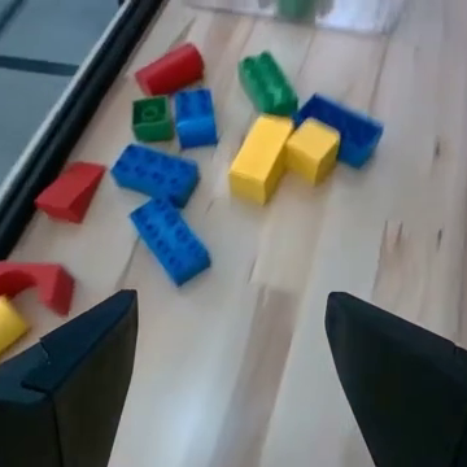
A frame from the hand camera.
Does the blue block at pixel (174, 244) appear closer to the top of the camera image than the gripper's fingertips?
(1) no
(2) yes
2
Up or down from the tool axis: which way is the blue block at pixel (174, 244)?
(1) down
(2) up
1
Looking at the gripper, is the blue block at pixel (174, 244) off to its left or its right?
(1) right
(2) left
2
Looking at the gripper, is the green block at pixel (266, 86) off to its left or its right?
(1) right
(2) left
1
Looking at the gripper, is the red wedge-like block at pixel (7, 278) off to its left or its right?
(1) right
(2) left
2
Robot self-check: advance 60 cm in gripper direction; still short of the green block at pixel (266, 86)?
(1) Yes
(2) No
2
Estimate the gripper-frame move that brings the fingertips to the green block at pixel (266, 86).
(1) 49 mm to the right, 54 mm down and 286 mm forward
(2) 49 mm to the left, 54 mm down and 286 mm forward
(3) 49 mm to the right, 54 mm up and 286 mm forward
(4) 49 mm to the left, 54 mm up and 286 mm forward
3
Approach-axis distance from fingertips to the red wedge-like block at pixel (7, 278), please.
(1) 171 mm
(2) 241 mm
1
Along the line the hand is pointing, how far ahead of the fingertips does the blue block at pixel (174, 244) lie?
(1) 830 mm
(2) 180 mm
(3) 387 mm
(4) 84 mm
2
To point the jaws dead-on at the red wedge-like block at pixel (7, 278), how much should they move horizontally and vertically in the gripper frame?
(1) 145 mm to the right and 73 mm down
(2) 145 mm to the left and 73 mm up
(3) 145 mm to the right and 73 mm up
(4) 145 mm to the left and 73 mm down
4
